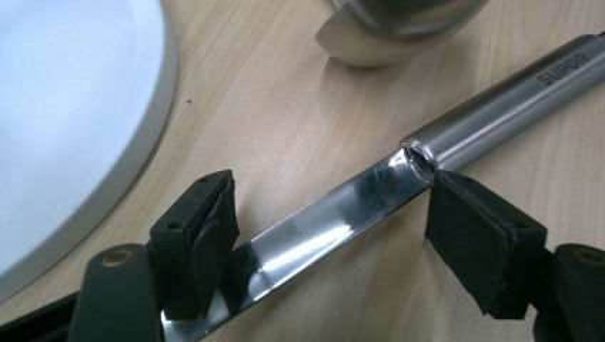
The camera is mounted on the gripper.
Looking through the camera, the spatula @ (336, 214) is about 98 mm away.
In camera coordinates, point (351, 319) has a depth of 98 mm.
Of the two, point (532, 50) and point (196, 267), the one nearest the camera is point (196, 267).
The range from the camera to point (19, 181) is 107 mm.
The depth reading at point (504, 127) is 112 mm.
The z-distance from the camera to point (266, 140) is 123 mm.
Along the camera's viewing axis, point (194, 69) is 138 mm out.
